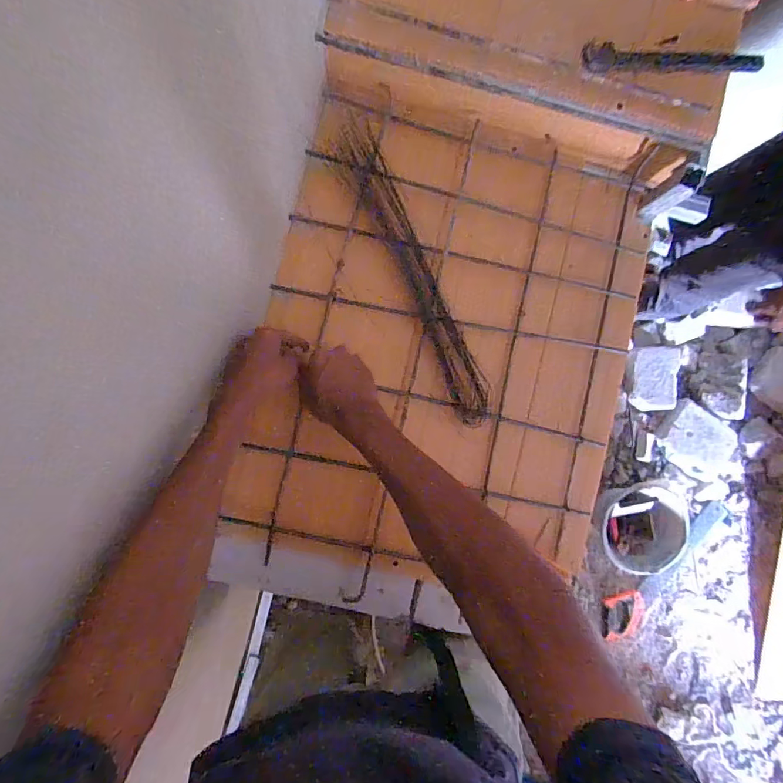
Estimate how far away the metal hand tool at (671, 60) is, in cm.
57.7
